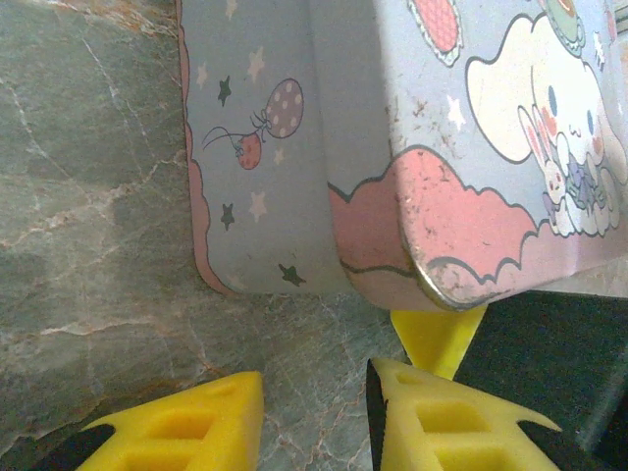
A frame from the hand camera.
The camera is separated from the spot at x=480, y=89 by 7.4 cm.
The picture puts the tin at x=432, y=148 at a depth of 6.1 cm.
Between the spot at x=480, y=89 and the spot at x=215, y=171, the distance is 6.2 cm.
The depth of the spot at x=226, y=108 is 9.3 cm.
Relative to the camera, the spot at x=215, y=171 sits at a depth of 9.7 cm.
